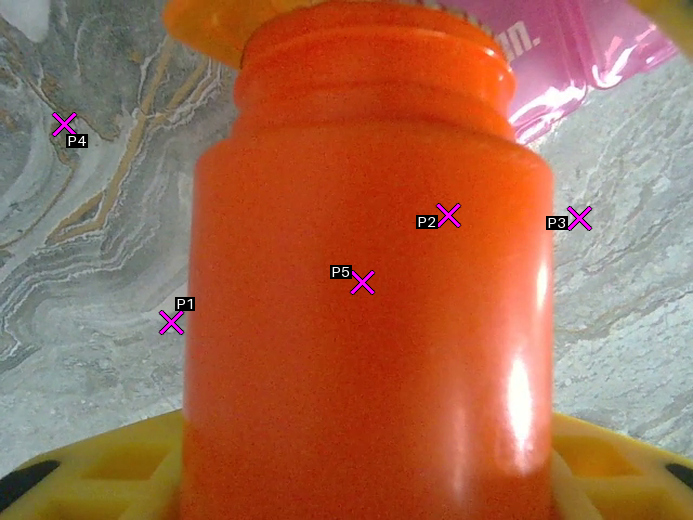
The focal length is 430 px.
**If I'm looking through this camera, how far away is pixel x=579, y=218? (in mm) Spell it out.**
One hundred twenty-four millimetres.

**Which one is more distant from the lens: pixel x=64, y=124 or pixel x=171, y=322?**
Pixel x=171, y=322.

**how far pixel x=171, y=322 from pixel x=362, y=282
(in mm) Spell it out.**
Ninety-five millimetres.

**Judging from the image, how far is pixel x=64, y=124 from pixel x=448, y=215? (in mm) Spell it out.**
Ninety-seven millimetres.

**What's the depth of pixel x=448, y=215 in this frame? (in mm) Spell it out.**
Fifty-two millimetres.

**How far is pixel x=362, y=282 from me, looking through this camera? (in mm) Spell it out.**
Fifty-one millimetres.

